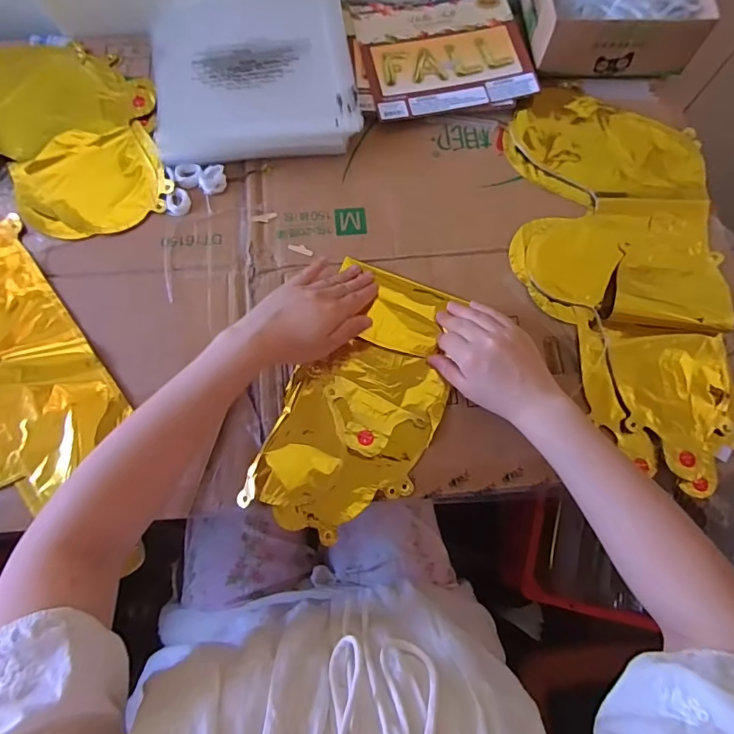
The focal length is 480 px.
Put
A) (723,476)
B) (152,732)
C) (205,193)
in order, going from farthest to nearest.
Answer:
(205,193)
(723,476)
(152,732)

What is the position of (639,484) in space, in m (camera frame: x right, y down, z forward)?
(0.220, 0.095, 0.386)

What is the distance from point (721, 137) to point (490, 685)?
1.564m

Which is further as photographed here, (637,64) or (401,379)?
(637,64)

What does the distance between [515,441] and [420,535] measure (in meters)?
0.185

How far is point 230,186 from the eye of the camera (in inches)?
20.90

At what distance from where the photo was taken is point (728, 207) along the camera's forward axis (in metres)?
1.320

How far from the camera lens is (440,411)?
46.8 centimetres

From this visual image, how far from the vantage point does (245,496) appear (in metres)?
0.442

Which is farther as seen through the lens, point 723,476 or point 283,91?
point 283,91

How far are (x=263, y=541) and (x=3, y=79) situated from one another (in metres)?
0.618

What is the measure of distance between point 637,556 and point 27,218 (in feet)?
2.180

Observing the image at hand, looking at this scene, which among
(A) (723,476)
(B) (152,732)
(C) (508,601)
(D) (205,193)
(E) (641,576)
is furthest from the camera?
(C) (508,601)

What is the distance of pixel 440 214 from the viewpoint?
1.729ft

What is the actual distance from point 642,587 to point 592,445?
11.1cm

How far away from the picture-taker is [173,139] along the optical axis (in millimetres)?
526

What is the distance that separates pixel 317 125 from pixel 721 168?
4.370 feet

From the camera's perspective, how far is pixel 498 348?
419 millimetres

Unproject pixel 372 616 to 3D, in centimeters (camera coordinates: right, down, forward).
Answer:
(0.5, 21.6, 41.3)

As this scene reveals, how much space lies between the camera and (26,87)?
55.2 centimetres

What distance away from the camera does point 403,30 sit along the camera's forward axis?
23.08 inches

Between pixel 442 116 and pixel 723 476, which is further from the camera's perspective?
pixel 442 116

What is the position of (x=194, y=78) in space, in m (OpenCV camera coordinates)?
(-0.196, -0.328, 0.542)
